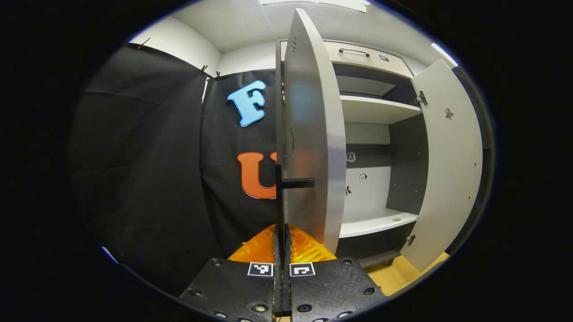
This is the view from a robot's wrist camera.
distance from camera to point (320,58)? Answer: about 10.7 centimetres
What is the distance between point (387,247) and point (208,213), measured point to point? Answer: about 106.0 centimetres
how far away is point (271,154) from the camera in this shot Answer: about 81.2 centimetres
